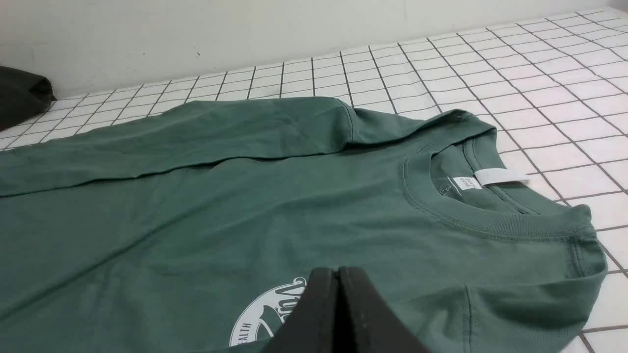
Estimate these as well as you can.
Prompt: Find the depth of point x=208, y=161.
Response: 47.1 cm

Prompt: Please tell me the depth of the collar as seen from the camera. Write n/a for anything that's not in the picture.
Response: 34.5 cm

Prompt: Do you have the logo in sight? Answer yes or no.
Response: yes

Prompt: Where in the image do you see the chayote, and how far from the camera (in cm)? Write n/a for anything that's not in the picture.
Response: n/a

